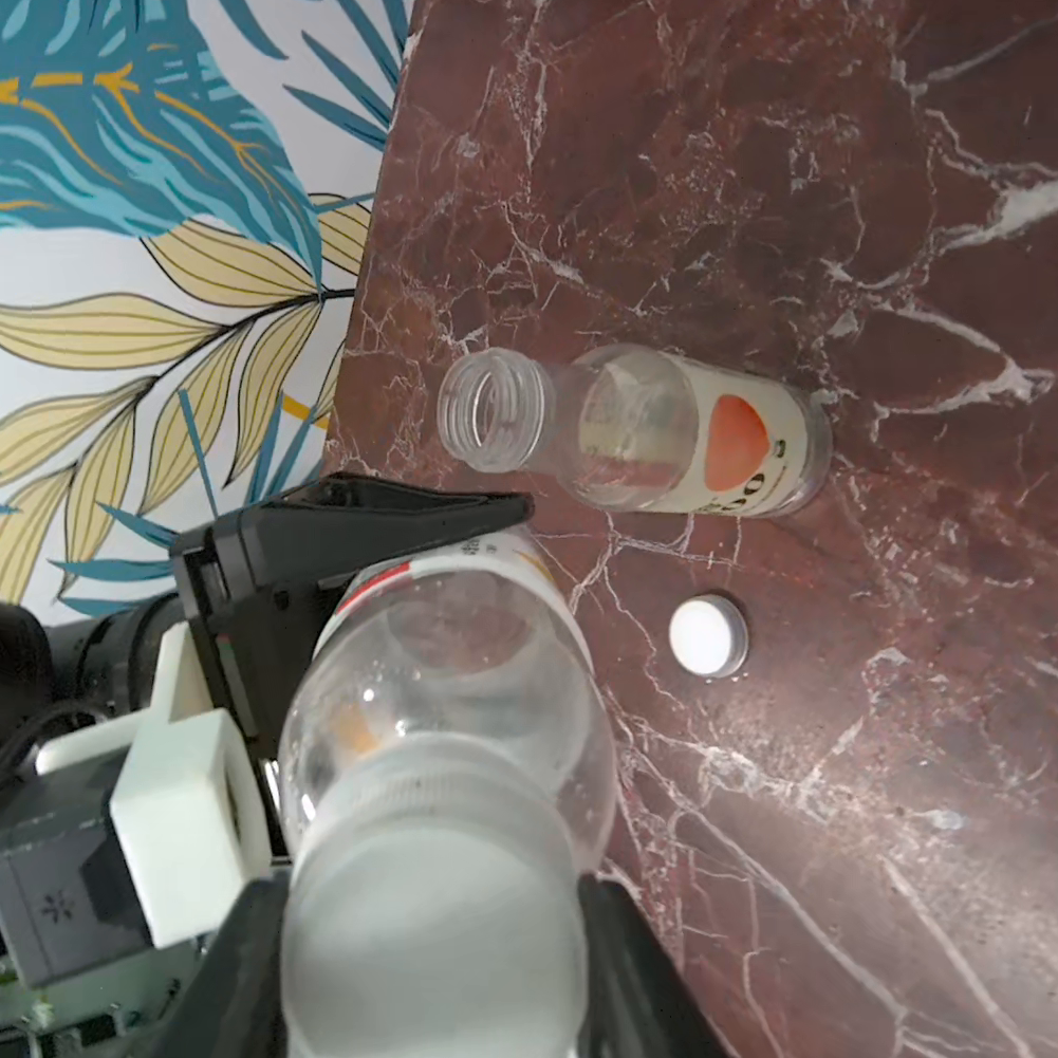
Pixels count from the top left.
How much is the width of the white bottle cap at (704, 633) (cm)?
=> Around 4.0 cm
what is distance of the white bottle cap at (704, 633) to the camera
(in cm)
=> Around 38.1 cm
